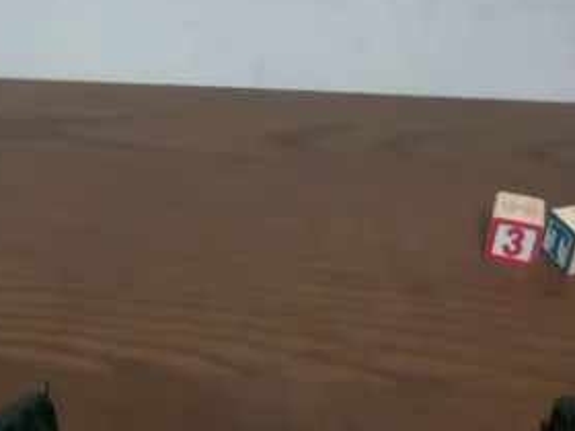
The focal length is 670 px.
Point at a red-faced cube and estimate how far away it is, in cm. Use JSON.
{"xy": [518, 210], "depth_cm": 38.9}
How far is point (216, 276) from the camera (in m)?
0.378
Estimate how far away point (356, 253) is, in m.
0.401
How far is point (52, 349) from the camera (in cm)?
32.5
